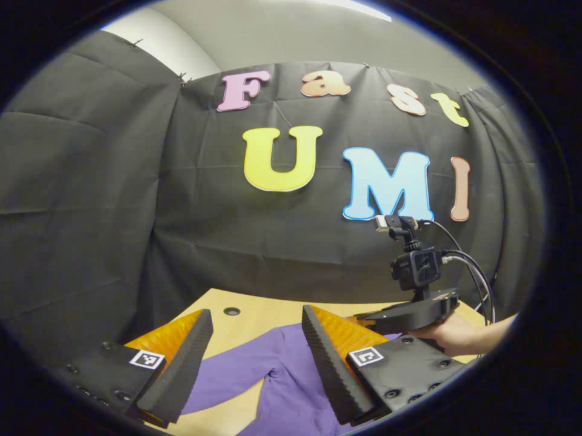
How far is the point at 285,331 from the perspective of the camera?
49.8 centimetres

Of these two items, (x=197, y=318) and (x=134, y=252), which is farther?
(x=134, y=252)

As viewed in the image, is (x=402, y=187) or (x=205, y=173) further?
(x=205, y=173)

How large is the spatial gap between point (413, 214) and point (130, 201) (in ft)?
4.505

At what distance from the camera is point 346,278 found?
758 mm

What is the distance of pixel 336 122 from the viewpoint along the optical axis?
2.698 feet

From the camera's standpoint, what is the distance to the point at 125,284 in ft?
2.234

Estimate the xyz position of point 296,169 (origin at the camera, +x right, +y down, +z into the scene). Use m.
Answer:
(0.027, -0.236, 0.819)

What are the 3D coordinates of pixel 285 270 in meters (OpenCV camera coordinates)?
(-0.017, 0.250, 0.791)

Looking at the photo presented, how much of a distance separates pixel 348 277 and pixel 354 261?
82 mm

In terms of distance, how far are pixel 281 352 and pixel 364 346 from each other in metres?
0.449

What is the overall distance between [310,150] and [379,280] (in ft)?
2.328

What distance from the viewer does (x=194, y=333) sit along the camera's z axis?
9.0cm

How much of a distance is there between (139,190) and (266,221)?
742 millimetres

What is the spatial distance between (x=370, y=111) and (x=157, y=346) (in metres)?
1.132

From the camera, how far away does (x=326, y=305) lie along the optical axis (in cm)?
73.1

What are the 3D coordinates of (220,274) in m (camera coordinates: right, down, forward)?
(-0.321, 0.305, 0.830)

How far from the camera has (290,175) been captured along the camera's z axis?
2.697ft

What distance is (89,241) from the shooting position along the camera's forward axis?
1.647ft

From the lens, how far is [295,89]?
2.829ft

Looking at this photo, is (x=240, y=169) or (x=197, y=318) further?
(x=240, y=169)

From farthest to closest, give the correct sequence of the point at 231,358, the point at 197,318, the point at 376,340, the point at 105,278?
1. the point at 105,278
2. the point at 231,358
3. the point at 197,318
4. the point at 376,340

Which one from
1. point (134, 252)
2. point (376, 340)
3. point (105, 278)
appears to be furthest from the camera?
point (134, 252)
